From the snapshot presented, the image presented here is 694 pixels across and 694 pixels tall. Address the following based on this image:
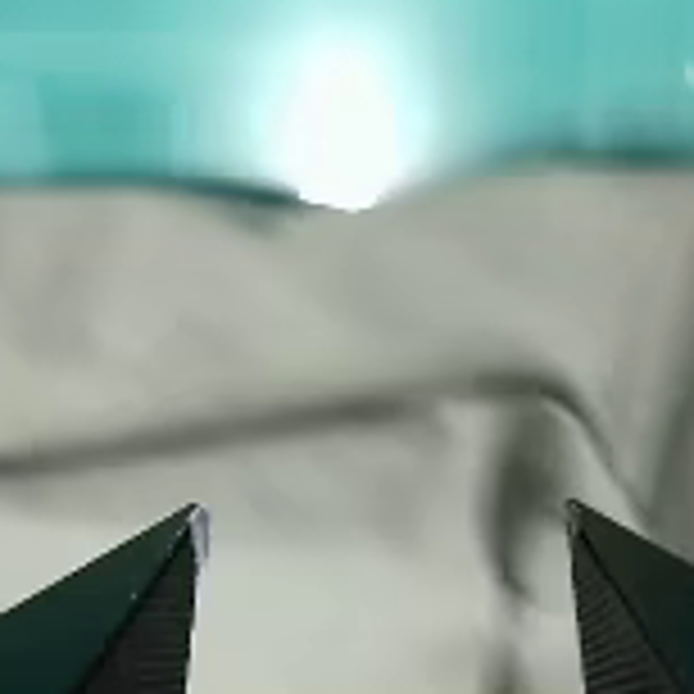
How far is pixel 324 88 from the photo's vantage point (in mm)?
290

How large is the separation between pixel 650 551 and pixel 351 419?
0.17 meters

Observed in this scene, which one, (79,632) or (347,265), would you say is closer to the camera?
(79,632)

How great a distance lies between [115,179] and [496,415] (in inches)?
5.35

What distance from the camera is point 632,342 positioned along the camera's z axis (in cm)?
27.4

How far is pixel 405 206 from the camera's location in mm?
289

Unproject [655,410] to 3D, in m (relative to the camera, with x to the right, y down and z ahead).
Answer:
(0.081, 0.017, 0.276)

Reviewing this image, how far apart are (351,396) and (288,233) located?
5.1 centimetres

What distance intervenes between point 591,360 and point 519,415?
2.5 cm

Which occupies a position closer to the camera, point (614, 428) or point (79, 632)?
point (79, 632)

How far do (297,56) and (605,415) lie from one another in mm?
130

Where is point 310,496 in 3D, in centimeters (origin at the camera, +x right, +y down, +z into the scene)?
(-1.1, 4.6, 32.0)

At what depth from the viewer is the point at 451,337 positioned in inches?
11.49

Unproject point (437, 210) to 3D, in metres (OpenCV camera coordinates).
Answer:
(0.025, -0.037, 0.286)

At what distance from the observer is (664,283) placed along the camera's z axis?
10.56 inches

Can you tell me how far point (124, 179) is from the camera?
31.8cm

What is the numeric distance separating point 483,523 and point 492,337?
0.06 meters

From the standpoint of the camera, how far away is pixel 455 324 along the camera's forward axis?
0.953ft

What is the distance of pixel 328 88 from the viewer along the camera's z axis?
0.951 feet

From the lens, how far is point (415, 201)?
0.29 metres
